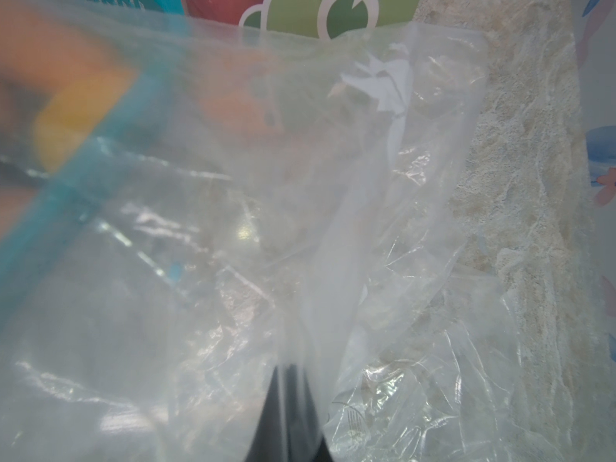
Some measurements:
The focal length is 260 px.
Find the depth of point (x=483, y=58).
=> roughly 345mm
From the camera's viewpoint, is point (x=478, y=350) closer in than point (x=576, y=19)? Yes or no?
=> yes
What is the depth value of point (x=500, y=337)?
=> roughly 322mm
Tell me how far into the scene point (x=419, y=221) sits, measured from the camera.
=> roughly 312mm
